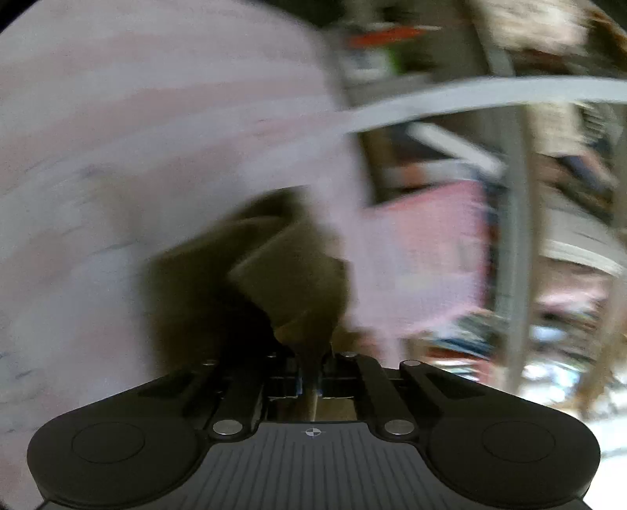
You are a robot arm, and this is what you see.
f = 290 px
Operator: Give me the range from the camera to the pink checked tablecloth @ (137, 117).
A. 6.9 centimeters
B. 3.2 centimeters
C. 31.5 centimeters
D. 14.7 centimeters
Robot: D. 14.7 centimeters
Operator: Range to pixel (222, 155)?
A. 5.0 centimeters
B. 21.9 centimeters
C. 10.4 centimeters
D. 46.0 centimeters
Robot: B. 21.9 centimeters
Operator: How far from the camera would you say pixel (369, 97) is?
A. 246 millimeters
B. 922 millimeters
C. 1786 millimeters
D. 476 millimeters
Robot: D. 476 millimeters
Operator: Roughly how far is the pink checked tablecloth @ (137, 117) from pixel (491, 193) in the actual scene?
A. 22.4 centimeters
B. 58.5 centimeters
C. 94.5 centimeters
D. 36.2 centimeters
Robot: B. 58.5 centimeters
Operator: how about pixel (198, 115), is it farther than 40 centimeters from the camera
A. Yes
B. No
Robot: B. No
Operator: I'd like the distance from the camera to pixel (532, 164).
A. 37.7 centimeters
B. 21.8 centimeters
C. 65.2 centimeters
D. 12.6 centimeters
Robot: A. 37.7 centimeters
